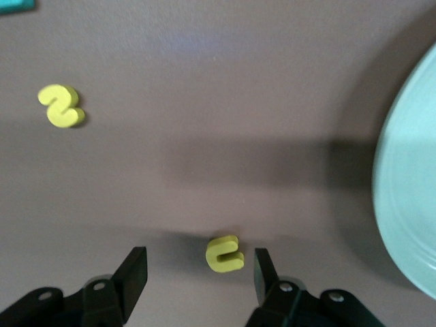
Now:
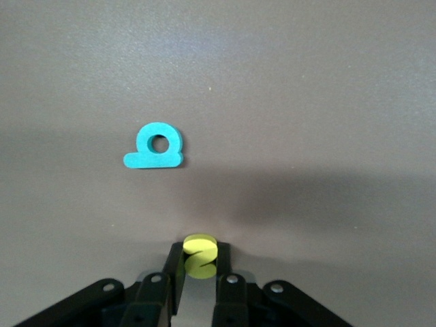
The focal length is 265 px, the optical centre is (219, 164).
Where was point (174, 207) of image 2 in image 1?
[38, 57]
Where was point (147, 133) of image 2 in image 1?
out of view
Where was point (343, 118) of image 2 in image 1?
out of view
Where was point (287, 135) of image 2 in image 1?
out of view
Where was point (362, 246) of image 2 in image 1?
[223, 78]
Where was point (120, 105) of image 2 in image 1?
out of view
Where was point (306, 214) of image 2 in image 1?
[164, 49]
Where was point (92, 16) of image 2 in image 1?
out of view
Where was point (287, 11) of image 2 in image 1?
out of view
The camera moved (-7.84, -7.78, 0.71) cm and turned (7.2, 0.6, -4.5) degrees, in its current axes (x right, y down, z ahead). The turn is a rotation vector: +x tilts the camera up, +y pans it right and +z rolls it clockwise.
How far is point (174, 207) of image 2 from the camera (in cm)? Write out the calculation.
In image 1: (38, 57)
Lens distortion: small
Without the rotation = (38, 57) rotated by (-7.2, -0.6, 4.5) degrees = (49, 80)
Parallax in y = 80 - 207 = -127 px
Pixels from centre = 80 - 164 = -84 px
Depth = (focal length × move down - pixels from centre × move ahead) / parallax = (265 × (-7.78) - (-84) × 0.71) / (-127) = (-2061.7 - (-59.64)) / (-127) = -2002.06 / (-127) = 15.8 cm
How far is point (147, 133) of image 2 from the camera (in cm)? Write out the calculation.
In image 1: out of view, so can't triangulate
Estimated depth ≈ 14.1 cm
